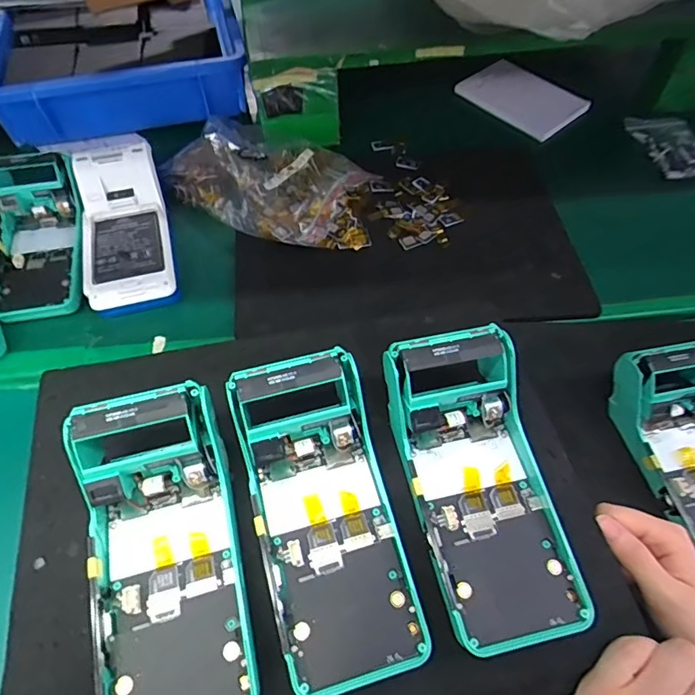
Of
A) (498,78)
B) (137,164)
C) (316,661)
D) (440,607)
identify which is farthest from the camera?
(498,78)

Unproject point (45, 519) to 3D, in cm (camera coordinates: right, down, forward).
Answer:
(-18.5, 10.5, 30.2)

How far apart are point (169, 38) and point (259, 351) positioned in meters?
0.49

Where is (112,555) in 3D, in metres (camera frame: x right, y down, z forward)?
(-0.134, 0.119, 0.282)

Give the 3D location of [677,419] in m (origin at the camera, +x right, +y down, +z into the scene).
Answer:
(0.273, 0.060, 0.408)

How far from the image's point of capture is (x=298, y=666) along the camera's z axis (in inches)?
9.81

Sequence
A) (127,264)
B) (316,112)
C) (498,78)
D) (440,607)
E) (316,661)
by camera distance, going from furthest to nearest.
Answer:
(498,78) > (316,112) > (127,264) > (440,607) > (316,661)

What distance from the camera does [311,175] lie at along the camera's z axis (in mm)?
548

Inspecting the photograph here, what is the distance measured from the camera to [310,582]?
0.896ft

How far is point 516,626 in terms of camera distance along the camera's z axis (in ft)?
0.85

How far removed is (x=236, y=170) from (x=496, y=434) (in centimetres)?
38.4

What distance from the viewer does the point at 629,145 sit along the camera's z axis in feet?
2.15

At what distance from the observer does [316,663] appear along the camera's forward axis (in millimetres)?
251

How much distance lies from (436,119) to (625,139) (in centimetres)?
25.7

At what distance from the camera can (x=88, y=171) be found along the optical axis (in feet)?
1.64

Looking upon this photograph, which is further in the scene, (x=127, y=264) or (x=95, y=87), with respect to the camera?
(x=95, y=87)

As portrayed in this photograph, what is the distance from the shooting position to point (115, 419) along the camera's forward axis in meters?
0.27

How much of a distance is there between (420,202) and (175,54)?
35.3 cm

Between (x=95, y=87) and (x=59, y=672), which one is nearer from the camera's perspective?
(x=59, y=672)

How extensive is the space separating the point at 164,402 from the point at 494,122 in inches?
22.96

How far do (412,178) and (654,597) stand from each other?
450mm

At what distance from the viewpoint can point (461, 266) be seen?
19.61 inches
